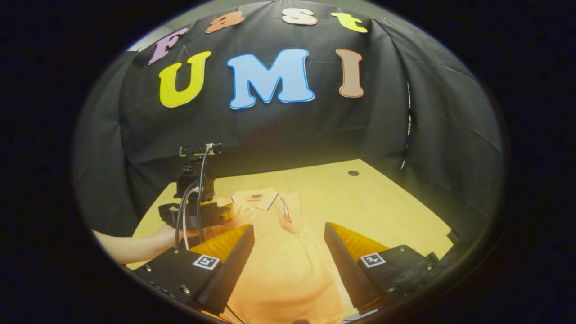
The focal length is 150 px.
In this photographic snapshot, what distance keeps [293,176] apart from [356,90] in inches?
21.71

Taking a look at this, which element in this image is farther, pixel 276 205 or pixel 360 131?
pixel 360 131

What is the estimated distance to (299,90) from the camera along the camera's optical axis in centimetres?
51.4

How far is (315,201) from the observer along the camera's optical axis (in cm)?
46.7

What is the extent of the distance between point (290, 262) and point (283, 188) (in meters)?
0.34

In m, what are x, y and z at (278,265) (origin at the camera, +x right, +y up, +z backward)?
(-0.021, -0.254, -0.250)

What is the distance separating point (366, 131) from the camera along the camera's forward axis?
2.218 feet

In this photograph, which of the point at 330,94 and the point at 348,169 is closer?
the point at 330,94

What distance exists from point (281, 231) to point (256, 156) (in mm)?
394

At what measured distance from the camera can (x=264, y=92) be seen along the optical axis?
0.50 meters

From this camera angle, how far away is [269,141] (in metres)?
0.61

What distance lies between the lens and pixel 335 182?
22.38 inches

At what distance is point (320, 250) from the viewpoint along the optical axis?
0.934ft

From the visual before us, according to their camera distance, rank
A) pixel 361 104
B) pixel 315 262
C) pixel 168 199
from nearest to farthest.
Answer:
pixel 315 262 < pixel 168 199 < pixel 361 104

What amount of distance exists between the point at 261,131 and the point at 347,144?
435mm

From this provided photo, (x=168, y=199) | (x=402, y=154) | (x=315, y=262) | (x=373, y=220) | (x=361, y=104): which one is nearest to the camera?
(x=315, y=262)

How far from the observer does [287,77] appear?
0.48 metres

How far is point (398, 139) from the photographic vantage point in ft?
2.07

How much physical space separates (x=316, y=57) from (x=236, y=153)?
0.60 metres

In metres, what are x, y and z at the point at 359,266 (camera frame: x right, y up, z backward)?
(0.045, -0.073, -0.062)

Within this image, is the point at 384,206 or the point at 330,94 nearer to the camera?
the point at 384,206

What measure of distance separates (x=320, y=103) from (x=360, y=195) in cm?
45.1

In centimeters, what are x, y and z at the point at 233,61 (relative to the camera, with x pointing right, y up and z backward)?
(-23.2, 49.9, -42.2)
